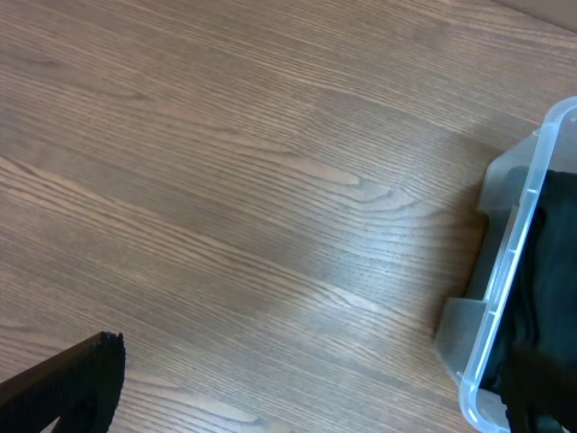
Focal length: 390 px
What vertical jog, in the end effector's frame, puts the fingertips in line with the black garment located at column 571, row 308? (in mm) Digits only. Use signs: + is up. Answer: -136
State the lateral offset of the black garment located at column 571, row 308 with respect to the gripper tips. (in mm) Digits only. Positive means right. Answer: 215
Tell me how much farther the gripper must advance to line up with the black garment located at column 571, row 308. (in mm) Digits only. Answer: 185
